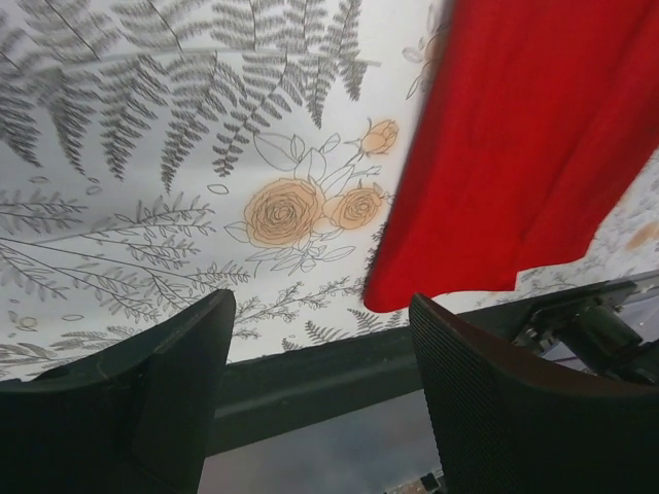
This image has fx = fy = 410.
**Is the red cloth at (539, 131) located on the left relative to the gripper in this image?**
No.

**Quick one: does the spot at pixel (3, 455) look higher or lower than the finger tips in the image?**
The spot at pixel (3, 455) is lower in the image.

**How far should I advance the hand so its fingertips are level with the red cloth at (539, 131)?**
About 4.6 inches, forward only.

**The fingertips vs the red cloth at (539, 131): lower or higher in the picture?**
In the picture, the fingertips appear lower than the red cloth at (539, 131).

